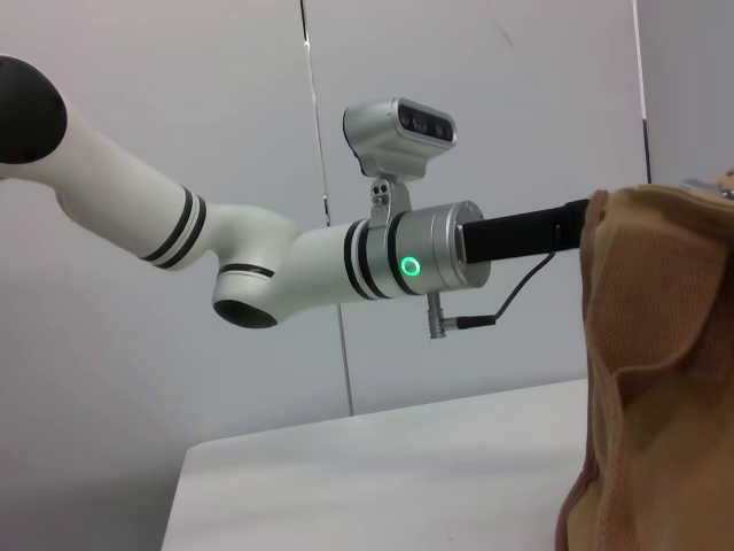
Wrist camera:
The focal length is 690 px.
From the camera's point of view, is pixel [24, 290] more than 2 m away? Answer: no
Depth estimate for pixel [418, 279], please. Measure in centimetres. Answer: 47.4 cm from the camera.
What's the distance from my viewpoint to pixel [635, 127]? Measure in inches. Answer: Maybe 34.7 in.
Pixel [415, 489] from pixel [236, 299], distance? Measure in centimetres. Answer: Roughly 25.0 cm in a straight line.
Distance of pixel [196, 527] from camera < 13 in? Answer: no
